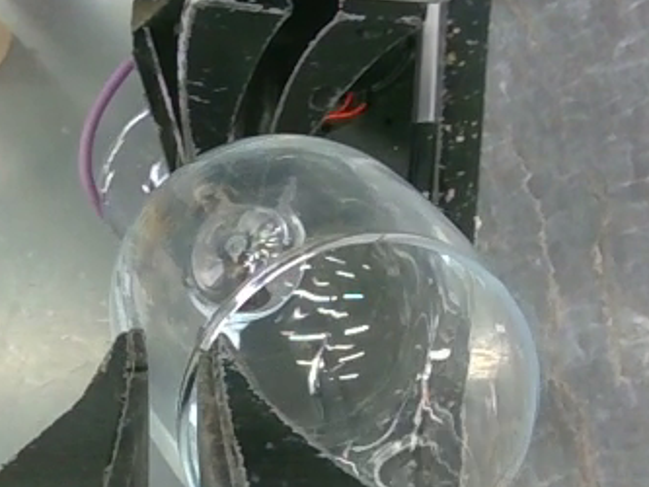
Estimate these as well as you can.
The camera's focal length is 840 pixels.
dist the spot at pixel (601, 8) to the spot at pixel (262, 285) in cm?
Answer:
41.1 cm
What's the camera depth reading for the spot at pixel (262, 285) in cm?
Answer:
18.2 cm
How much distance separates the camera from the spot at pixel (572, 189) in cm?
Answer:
49.0 cm
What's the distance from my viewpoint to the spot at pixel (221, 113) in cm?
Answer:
21.9 cm
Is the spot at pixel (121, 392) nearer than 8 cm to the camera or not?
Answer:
No
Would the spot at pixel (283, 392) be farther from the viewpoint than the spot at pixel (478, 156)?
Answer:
No
